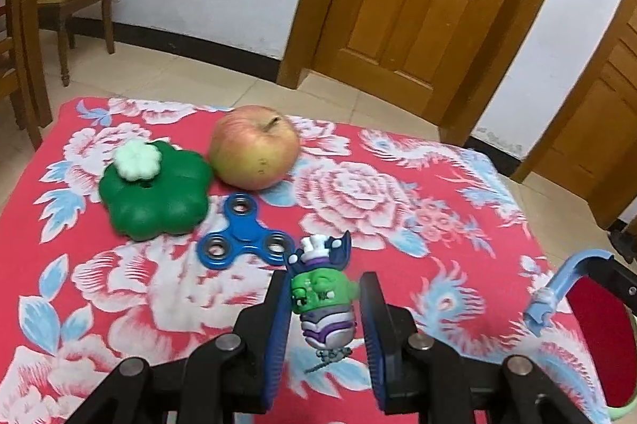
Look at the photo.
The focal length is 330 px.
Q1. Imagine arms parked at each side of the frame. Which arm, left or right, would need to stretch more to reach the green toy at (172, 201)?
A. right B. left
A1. A

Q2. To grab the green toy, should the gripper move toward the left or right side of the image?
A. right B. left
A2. B

